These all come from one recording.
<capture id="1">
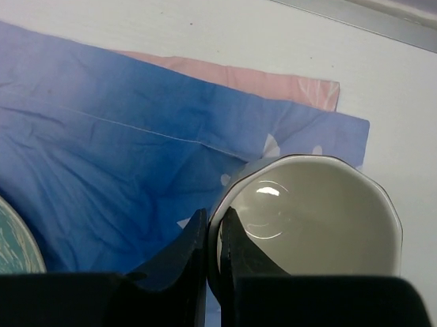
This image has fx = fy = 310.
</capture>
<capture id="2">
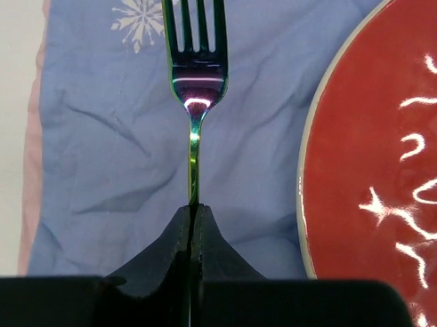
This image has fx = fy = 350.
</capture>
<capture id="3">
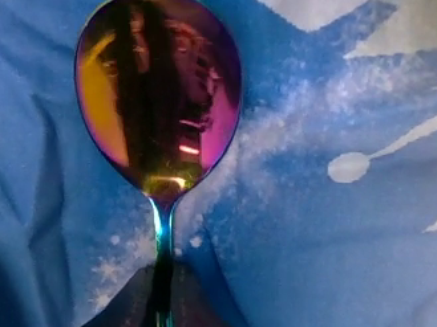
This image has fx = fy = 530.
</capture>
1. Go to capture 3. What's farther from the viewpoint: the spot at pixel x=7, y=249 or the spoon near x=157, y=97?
spot at pixel x=7, y=249
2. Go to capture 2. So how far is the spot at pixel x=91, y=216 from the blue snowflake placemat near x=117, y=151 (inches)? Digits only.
1.6
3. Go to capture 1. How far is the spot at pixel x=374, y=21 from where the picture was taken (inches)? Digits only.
10.0
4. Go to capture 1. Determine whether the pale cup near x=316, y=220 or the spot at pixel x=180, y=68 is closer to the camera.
pale cup near x=316, y=220
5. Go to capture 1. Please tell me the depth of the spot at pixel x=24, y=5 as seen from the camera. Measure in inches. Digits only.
9.5
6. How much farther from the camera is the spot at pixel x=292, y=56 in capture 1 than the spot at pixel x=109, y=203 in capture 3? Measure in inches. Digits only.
4.5
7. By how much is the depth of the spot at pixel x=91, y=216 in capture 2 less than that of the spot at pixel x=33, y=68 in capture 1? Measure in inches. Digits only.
1.3
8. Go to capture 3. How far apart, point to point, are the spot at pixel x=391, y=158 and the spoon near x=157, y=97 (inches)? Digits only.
2.3
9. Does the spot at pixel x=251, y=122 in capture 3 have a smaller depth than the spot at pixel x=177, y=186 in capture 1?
yes
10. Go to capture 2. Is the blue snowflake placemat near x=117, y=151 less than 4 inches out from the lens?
no
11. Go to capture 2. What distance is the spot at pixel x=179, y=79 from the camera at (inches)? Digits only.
5.5
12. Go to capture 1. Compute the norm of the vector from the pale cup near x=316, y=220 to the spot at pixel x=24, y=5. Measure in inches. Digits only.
10.3
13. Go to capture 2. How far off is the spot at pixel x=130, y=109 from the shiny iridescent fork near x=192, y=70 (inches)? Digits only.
2.8
